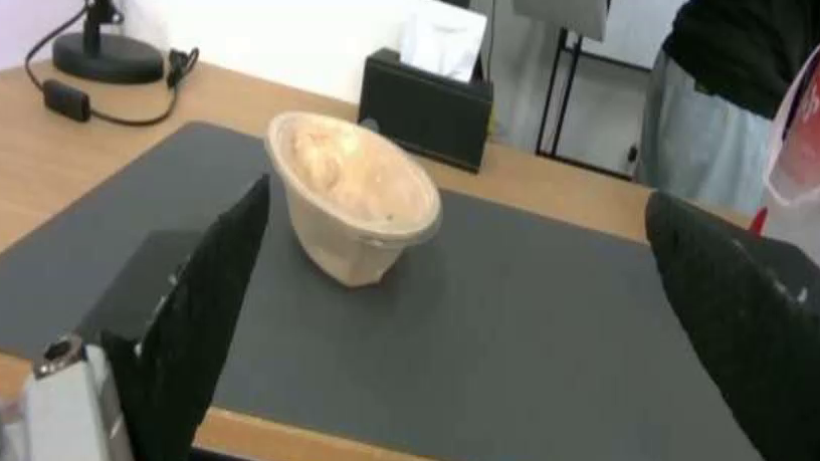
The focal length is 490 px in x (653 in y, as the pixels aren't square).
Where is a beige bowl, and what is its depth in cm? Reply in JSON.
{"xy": [337, 169], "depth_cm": 52.3}
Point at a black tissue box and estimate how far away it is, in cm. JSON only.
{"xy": [434, 113], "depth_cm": 74.8}
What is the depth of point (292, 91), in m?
0.881
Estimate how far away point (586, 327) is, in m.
0.476
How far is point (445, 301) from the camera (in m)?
0.455
